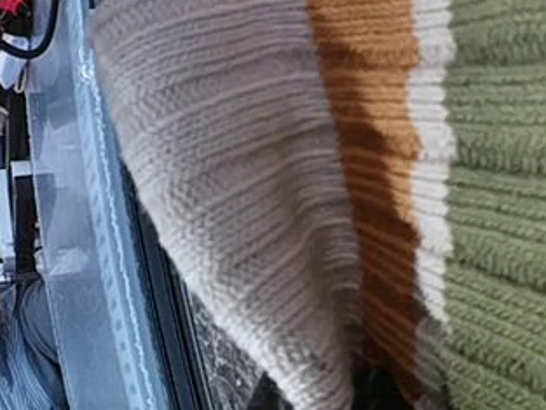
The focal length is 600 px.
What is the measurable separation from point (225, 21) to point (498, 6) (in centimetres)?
3.9

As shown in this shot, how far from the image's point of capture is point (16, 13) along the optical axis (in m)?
0.62

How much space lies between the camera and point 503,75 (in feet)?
0.19

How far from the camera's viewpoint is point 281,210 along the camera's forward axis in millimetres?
83

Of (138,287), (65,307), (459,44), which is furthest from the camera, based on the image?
(65,307)

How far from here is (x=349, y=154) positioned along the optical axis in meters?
0.09

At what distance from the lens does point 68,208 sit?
41.0 centimetres

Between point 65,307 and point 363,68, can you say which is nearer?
point 363,68

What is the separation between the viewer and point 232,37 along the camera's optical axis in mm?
83

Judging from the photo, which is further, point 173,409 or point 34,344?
point 34,344

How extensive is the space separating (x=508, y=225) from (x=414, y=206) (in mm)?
16

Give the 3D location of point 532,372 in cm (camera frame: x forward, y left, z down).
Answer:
(5.8, -2.8, 1.8)

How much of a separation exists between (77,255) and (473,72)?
36.6 centimetres

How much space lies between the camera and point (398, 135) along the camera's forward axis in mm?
76

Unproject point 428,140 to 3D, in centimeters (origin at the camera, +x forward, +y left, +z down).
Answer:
(7.1, -1.9, -0.8)

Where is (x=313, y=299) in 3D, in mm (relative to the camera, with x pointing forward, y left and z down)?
(80, -5, 13)

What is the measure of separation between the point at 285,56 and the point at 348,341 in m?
0.04

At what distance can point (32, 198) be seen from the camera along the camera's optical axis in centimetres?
80.1

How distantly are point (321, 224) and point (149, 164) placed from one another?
0.085ft

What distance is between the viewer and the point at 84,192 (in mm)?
333

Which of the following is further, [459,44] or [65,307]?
[65,307]

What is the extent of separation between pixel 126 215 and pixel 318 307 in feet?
0.63

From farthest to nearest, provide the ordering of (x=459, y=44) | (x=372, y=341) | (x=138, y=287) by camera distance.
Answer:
(x=138, y=287), (x=372, y=341), (x=459, y=44)
